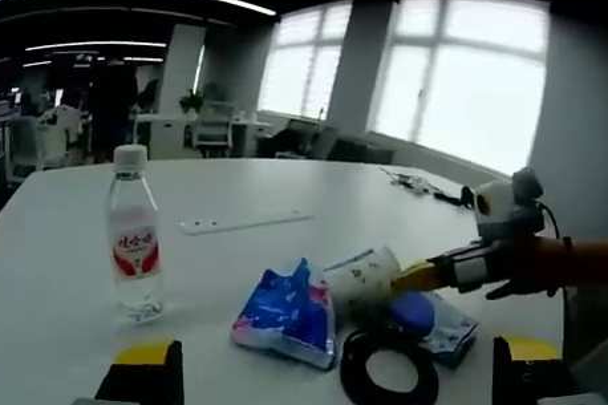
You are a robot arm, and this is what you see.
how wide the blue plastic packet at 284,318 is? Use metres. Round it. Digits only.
0.10
